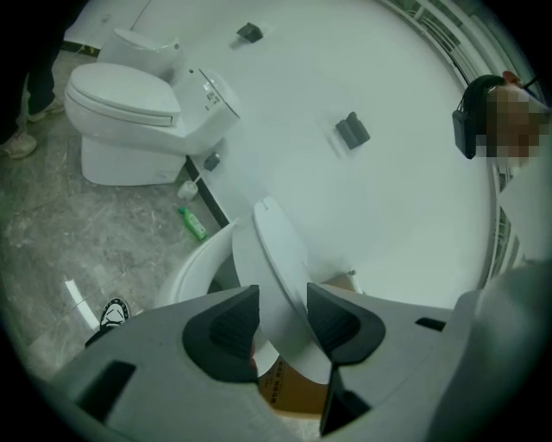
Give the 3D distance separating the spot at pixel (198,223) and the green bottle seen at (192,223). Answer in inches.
1.7 inches.
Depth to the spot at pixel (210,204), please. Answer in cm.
89.6 centimeters.
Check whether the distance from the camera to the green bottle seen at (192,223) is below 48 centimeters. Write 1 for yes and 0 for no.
0
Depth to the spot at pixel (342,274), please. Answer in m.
0.857 meters.
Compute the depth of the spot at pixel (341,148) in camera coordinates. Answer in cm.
64.5 centimeters.
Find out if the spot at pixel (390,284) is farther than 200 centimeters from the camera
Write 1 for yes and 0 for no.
0
